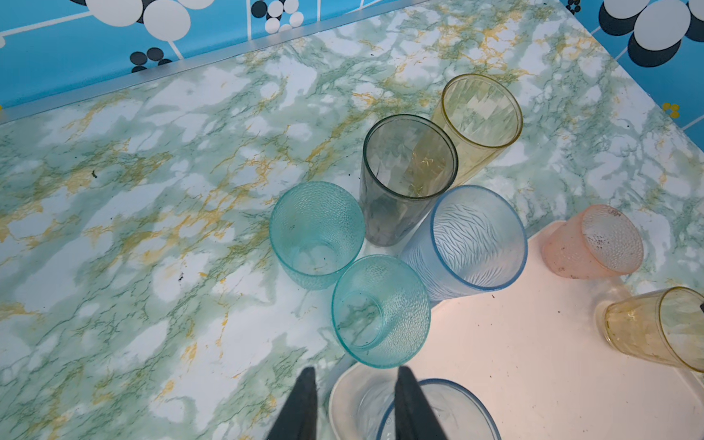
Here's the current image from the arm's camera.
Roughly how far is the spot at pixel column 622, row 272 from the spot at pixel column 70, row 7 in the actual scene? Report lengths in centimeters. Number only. 65.6
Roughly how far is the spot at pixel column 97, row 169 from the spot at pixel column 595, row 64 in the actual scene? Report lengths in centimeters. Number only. 78.6
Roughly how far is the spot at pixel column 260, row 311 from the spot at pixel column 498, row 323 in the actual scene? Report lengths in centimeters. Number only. 26.9
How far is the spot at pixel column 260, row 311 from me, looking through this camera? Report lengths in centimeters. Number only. 35.1
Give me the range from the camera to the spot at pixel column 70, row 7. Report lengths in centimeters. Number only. 35.1
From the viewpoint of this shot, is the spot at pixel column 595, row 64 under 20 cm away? no
